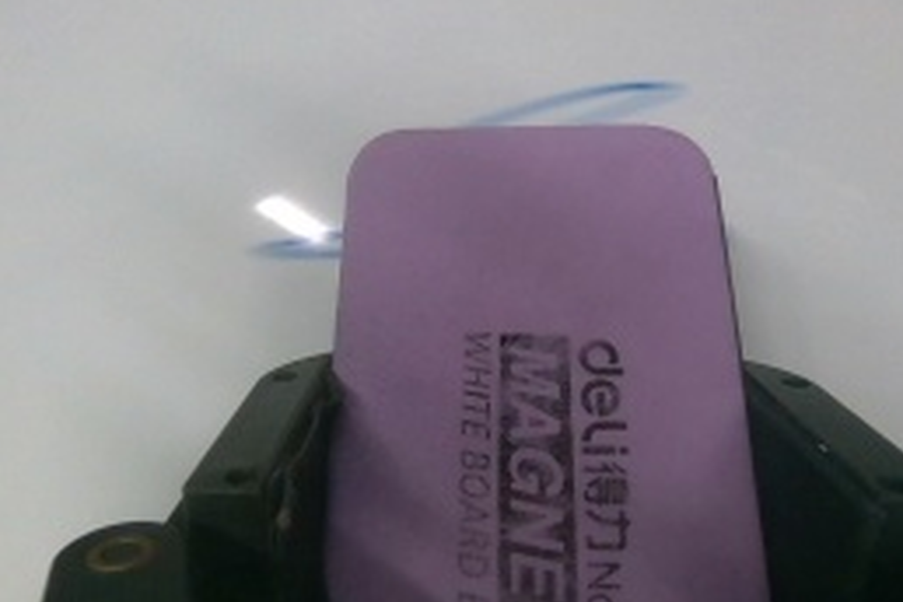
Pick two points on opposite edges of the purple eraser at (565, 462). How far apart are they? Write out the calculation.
True span: about 4.4 cm
Endpoints: (334, 462), (747, 462)
Span in pixels = 747 - 334 = 413 px
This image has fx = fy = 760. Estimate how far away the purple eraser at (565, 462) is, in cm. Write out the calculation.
Depth = focal length * true span / span in pixels = 760 * 4.4 / 413 = 8.1 cm
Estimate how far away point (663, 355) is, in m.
0.084
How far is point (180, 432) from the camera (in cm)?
12.2
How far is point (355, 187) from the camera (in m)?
0.094
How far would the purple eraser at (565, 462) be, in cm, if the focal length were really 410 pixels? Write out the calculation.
Depth = focal length * true span / span in pixels = 410 * 4.4 / 413 = 4.4 cm
